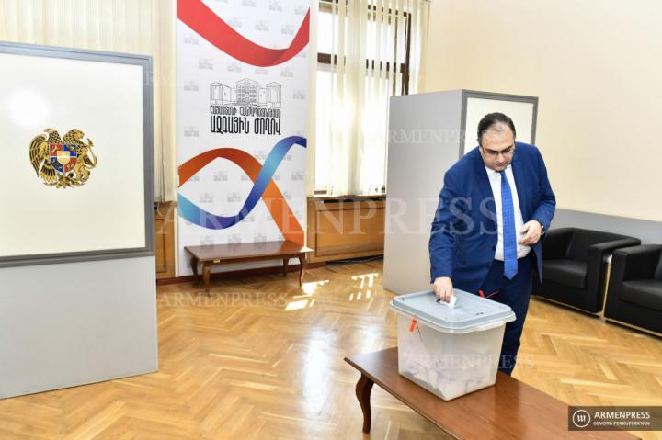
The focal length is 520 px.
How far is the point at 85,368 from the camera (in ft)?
10.6

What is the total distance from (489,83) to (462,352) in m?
5.25

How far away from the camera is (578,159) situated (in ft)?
18.2

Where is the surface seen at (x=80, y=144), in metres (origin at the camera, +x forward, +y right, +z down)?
(3.05, -1.48, -0.45)

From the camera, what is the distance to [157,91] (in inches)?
205

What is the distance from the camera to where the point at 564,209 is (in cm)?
561

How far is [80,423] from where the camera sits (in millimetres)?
2805

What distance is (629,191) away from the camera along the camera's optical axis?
509cm

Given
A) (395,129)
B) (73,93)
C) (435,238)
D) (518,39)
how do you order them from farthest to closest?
(518,39)
(395,129)
(73,93)
(435,238)

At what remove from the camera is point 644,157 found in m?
4.96

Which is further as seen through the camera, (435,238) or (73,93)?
(73,93)

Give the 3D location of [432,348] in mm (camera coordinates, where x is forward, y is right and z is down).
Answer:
(2205, 434, 550)

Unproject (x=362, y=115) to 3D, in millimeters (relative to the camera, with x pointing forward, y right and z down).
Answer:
(6562, 404, -1334)

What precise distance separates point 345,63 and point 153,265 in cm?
402

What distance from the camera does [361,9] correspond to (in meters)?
6.38

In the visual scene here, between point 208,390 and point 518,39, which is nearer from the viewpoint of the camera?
point 208,390

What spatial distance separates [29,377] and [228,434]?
1.32 meters

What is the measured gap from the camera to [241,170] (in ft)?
18.9

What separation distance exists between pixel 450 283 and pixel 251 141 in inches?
155

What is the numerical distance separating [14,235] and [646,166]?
5.27 metres

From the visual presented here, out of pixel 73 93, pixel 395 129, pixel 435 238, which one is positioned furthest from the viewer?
pixel 395 129

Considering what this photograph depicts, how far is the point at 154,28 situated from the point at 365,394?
4.17 meters
